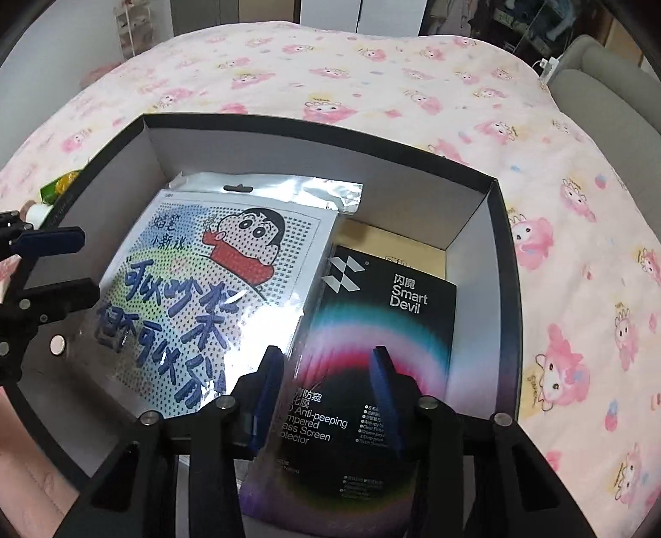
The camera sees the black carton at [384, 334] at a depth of 6 in.
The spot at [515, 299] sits 4 in from the camera.
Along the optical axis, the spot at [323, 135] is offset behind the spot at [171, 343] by 1 in.
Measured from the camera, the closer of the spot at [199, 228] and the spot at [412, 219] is the spot at [199, 228].
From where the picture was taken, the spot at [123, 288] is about 6 in away.
